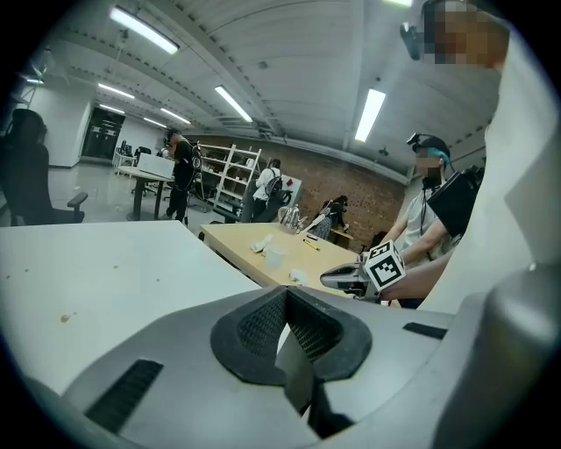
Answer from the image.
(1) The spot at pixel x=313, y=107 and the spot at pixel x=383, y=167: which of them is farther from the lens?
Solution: The spot at pixel x=383, y=167
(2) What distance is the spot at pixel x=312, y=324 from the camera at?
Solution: 0.07 m
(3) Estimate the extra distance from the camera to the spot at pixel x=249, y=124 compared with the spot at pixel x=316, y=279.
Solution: 2.77 m
